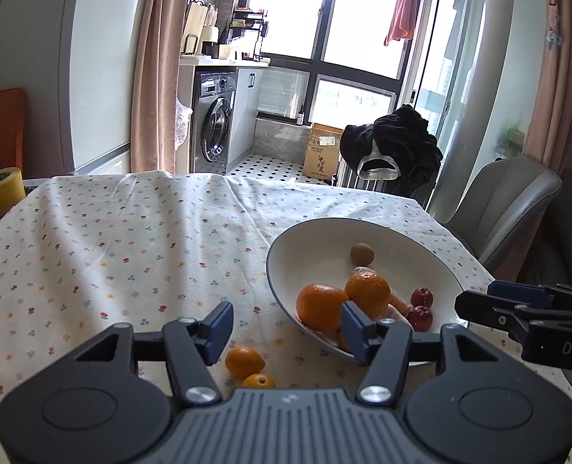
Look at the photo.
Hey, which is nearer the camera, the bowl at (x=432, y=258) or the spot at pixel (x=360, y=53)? the bowl at (x=432, y=258)
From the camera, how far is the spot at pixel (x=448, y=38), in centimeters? I'd estimate 158.5 centimeters.
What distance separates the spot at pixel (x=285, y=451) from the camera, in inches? Depth: 1.7 inches.
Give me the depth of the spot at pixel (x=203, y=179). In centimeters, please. I'd estimate 47.8 centimeters.
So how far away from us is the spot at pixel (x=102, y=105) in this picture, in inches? Somewhere near 32.2 inches.
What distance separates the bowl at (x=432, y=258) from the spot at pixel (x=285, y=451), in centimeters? Best guess: 32.7 centimeters.
